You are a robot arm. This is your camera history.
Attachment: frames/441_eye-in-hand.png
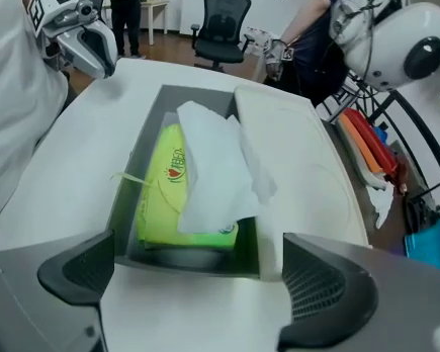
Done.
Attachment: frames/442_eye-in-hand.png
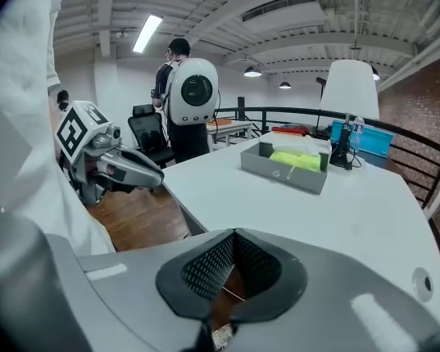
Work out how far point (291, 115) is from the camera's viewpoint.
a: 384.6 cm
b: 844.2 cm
a
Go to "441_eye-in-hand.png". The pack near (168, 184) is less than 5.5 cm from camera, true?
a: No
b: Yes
a
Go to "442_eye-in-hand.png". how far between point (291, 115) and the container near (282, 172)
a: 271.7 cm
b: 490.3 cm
b
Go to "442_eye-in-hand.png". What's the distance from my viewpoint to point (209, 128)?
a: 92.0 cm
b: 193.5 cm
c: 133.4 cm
c
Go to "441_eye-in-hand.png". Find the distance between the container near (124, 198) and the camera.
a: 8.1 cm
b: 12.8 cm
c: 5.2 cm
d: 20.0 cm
b
